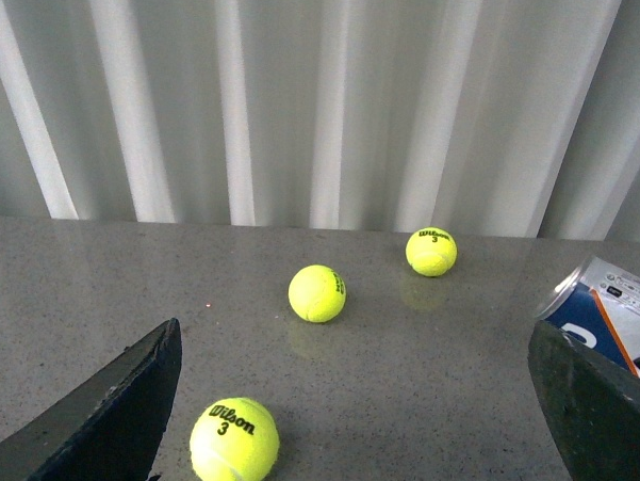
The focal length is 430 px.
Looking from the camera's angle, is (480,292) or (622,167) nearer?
(480,292)

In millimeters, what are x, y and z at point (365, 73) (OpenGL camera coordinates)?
(62, 227, -581)

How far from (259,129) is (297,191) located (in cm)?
12.2

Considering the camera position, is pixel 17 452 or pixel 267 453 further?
pixel 267 453

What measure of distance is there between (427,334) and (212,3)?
0.489m

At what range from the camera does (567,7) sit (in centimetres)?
54.6

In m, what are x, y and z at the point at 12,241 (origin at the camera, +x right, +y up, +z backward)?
(-0.452, -0.002, -0.611)

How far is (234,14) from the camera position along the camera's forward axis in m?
0.527

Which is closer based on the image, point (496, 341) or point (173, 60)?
point (496, 341)

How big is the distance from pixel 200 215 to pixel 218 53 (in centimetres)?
26.4

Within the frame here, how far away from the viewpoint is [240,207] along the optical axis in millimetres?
683

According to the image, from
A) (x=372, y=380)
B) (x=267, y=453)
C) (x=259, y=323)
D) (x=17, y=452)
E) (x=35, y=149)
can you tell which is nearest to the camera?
(x=17, y=452)

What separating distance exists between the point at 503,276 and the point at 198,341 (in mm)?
435

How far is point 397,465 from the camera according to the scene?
14.02 inches

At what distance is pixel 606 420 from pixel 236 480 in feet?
0.932

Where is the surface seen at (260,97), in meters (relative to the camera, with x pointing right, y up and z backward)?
(-0.083, 0.198, -0.593)

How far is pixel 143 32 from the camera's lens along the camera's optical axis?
0.544m

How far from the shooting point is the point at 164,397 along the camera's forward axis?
0.291 ft

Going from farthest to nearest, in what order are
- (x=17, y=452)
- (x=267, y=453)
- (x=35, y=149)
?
(x=35, y=149), (x=267, y=453), (x=17, y=452)

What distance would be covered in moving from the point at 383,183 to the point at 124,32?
0.419m

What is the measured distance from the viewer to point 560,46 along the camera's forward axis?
57.0 centimetres

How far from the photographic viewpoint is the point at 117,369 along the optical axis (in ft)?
0.256

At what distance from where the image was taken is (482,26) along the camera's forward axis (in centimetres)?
55.4
